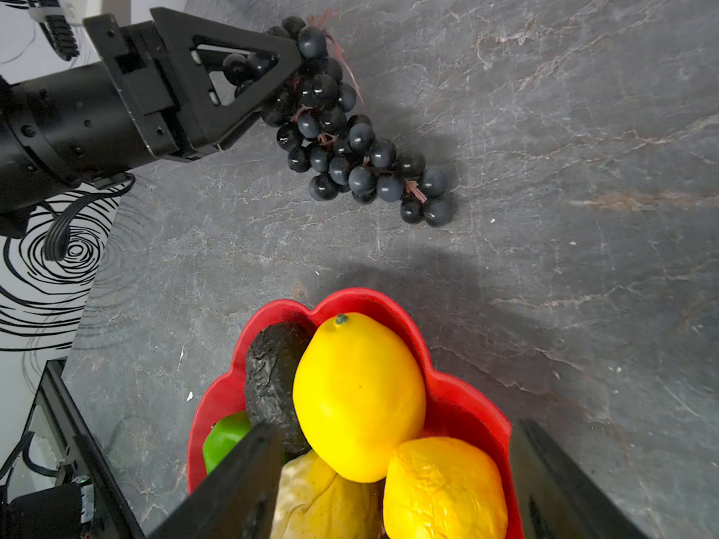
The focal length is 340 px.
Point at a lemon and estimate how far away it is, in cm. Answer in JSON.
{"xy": [359, 381], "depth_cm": 15.8}
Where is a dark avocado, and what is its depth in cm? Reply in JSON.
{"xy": [279, 346], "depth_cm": 19.8}
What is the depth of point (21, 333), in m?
0.550
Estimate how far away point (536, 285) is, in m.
0.190
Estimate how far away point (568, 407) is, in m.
0.171
